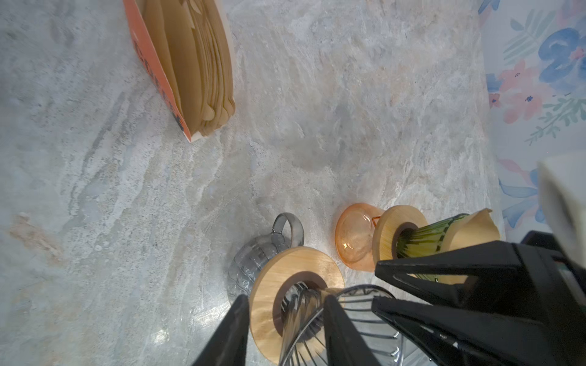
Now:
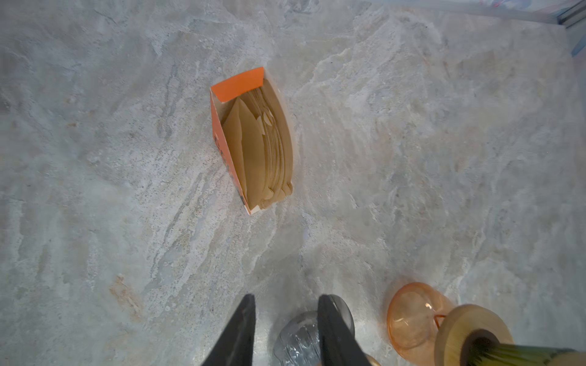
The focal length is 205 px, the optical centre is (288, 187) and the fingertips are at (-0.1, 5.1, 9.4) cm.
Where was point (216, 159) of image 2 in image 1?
[141, 77]
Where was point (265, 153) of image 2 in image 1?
[198, 56]
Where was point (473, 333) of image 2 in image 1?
[401, 226]
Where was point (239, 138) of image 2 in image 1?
[162, 27]
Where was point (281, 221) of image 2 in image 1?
[227, 150]
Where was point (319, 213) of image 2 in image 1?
[267, 141]
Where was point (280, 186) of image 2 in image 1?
[220, 103]
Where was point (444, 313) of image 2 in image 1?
[379, 215]
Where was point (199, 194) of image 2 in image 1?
[123, 117]
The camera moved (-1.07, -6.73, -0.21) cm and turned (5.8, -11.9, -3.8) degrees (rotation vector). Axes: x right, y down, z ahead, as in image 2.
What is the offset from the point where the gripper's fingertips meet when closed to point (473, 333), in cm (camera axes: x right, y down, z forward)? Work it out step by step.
Same point in image 1: (401, 226)
Lens distortion: small, but non-square pixels can throw off triangulation
Estimated depth ≈ 22.4 cm
Right of the camera ≈ 20.4 cm
Down from the camera ≈ 15.0 cm
From the fingertips = (right, down, depth) − fingertips = (20.4, 15.0, 22.4) − (-0.1, 5.1, 9.4) = (20.5, 9.9, 13.0) cm
Between the fingers? no
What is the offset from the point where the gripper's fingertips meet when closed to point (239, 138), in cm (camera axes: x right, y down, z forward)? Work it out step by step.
Same point in image 1: (162, 27)
Lens distortion: small
With the camera's turn undone = (162, 27) rotated by (-5.8, 11.9, 3.8) degrees = (229, 65)
Parallax in y = 65 − 138 = -73 px
Pixels from centre = 65 − 187 = -122 px
Depth = (focal length × move down − pixels from centre × move ahead) / parallax = (205 × (-6.73) − (-122) × (-0.21)) / (-73) = (-1379.65 − 25.62) / (-73) = -1405.27 / (-73) = 19.3 cm
Right of the camera ≈ -4.6 cm
Down from the camera ≈ -4.3 cm
From the fingertips = (right, down, depth) − fingertips = (-4.6, -4.3, 19.3) − (-0.1, 5.1, 9.4) = (-4.5, -9.4, 9.9) cm
Between the fingers? no
